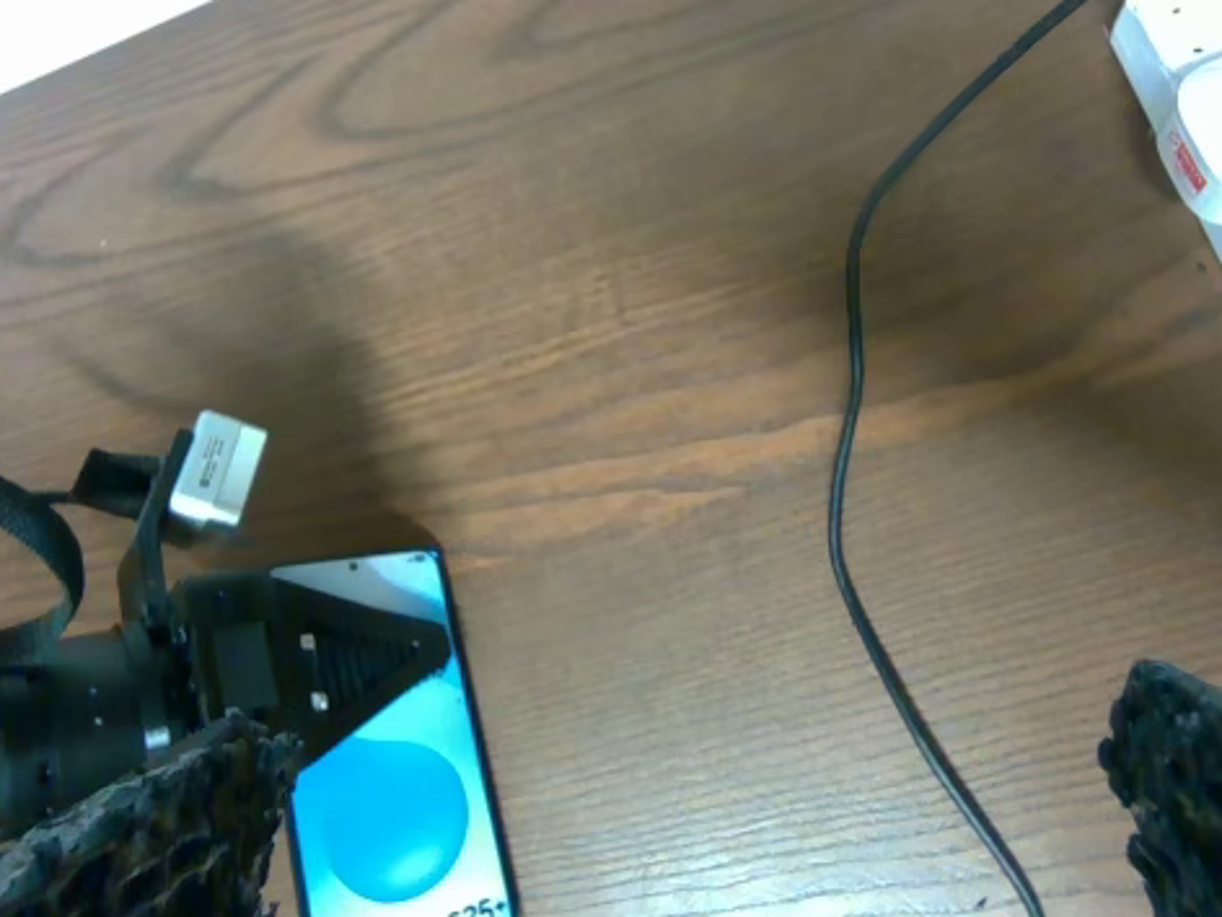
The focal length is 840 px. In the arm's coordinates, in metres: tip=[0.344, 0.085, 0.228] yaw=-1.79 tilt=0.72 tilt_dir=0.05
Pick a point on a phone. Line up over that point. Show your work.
Phone: at (394, 825)
Going straight down, the gripper lands at: (801, 713)
Offset right in the picture ≈ -0.149 m
Offset up in the picture ≈ -0.042 m
Picture right, in the arm's axes = (cos(yaw), sin(yaw)) = (cos(-1.79), sin(-1.79)) = (-0.217, -0.976)
Picture up, in the arm's axes = (-sin(yaw), cos(yaw)) = (0.976, -0.217)
Move = offset right * picture right + offset up * picture up = -0.149 * (-0.217, -0.976) + (-0.042) * (0.976, -0.217) = (-0.009, 0.155) m
New position = tip + move = (0.344, 0.085) + (-0.009, 0.155) = (0.335, 0.240) m
Distance to move = sqrt((-0.009)^2 + 0.155^2) = 0.155 m
Lined up before the move (within 0.02 m)? 0.155 >= 0.02, so no
